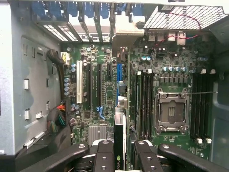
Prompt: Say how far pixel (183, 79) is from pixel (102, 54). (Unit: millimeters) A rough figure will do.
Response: 179

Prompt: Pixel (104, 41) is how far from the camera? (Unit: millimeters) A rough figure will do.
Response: 287

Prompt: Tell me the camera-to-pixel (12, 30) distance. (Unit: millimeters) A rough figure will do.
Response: 149

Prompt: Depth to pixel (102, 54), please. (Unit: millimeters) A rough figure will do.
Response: 295

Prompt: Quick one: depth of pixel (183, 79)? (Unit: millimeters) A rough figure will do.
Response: 297

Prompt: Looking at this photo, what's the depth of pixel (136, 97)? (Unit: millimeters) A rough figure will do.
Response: 299

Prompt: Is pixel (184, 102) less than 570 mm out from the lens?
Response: Yes.

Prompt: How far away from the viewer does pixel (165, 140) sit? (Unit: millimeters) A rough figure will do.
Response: 310

